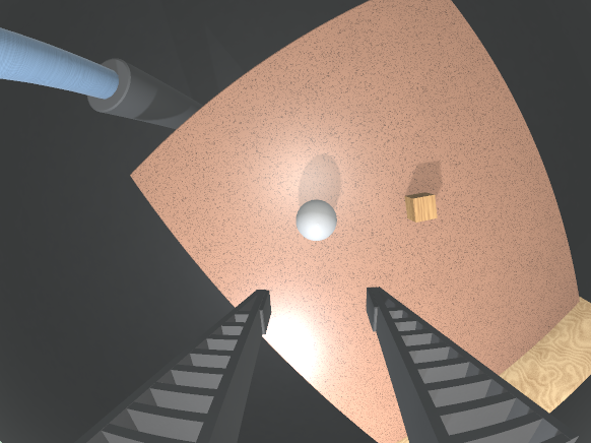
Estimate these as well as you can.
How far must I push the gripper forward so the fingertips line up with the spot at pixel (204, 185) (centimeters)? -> 28.9 cm
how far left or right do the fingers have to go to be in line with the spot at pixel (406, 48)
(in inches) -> 5.5 in to the right
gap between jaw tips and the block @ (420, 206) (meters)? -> 0.310 m
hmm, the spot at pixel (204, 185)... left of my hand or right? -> left
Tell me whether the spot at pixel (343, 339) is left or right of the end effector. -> right
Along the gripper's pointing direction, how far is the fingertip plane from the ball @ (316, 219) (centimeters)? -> 24.2 cm
